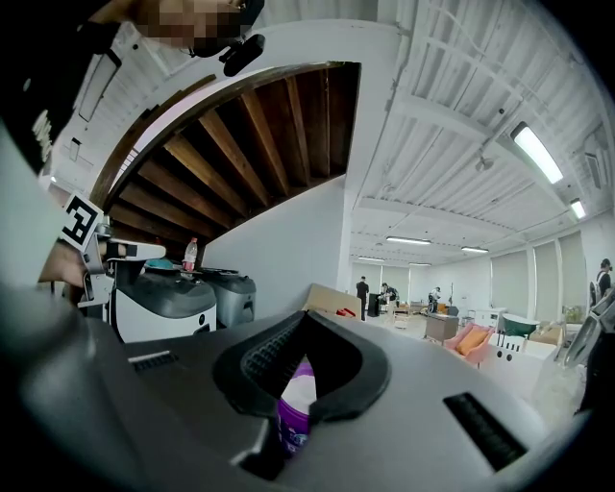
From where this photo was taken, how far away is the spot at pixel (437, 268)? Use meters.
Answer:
The depth is 4.40 metres.
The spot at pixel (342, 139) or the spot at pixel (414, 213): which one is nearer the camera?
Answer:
The spot at pixel (342, 139).
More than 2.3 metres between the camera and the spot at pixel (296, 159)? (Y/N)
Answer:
N.
